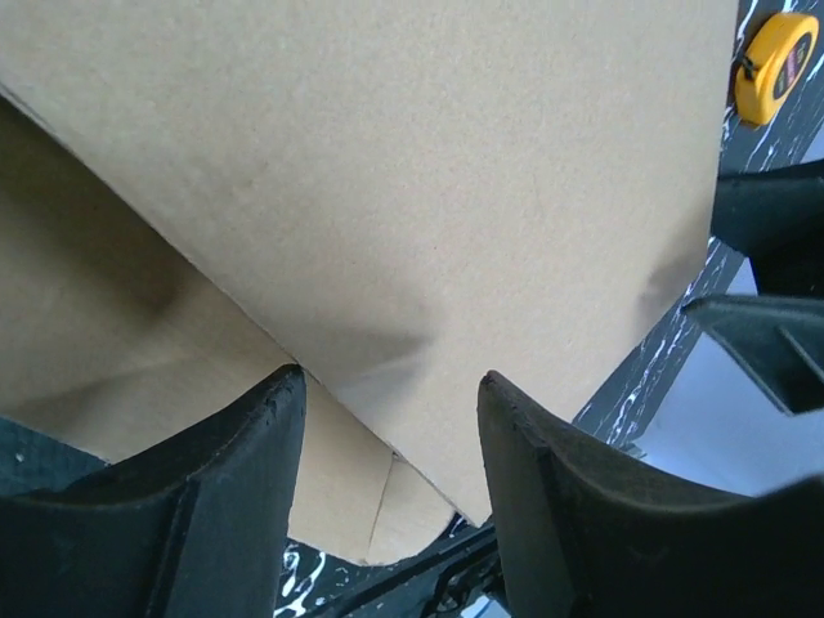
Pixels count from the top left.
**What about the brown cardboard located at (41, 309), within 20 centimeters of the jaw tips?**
yes

